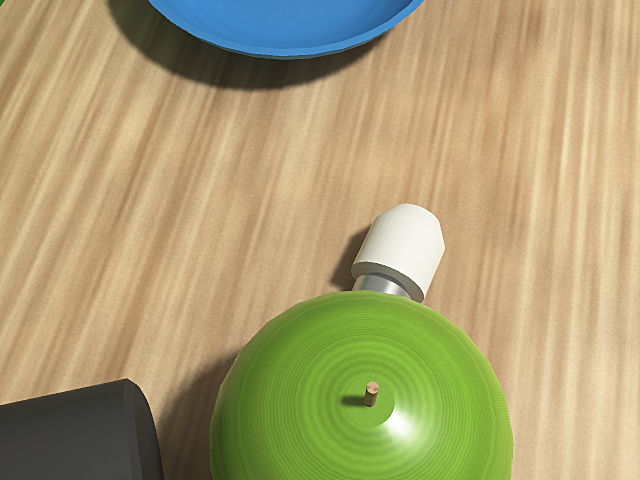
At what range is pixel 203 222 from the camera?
27.1cm

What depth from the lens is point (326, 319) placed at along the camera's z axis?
0.19 meters

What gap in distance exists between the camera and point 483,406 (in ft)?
0.60

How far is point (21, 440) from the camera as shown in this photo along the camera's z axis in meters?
0.19

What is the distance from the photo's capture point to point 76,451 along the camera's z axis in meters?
0.19

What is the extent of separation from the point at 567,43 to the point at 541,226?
0.08 metres

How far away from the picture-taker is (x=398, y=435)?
17.2 cm

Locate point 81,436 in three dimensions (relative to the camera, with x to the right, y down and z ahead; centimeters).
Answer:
(-5.7, 4.7, 19.5)

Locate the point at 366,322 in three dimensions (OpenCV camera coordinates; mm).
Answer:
(11, 19, 187)

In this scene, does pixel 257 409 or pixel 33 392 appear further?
pixel 33 392

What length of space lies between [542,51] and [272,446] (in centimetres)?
19.8

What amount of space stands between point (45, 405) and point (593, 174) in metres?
0.19

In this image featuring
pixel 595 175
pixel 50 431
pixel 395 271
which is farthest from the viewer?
pixel 595 175

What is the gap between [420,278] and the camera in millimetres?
241

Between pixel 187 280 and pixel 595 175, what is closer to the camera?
pixel 187 280

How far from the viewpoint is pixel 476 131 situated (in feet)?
0.95

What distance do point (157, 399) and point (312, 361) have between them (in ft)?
0.27

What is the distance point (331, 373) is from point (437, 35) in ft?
0.57

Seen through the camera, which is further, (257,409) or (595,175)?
(595,175)

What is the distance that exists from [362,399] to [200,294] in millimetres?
99

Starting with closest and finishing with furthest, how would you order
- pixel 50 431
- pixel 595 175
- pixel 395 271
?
1. pixel 50 431
2. pixel 395 271
3. pixel 595 175

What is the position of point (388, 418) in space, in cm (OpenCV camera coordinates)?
(1.4, 3.8, 17.3)

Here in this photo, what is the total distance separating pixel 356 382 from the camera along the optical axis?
176 millimetres
